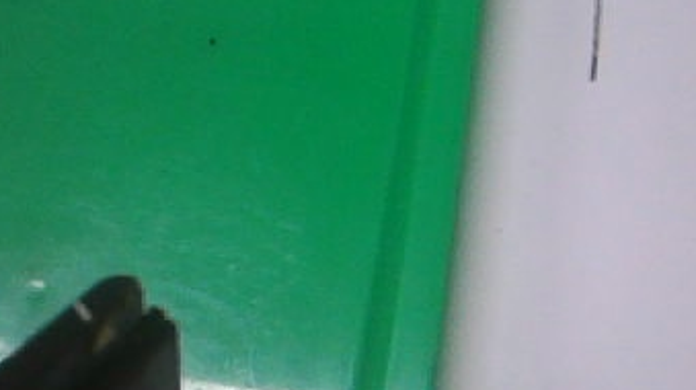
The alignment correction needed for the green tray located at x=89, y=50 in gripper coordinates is 12.6 centimetres to the left and 5.0 centimetres down.
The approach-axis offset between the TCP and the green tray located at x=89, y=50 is 24.0 centimetres.
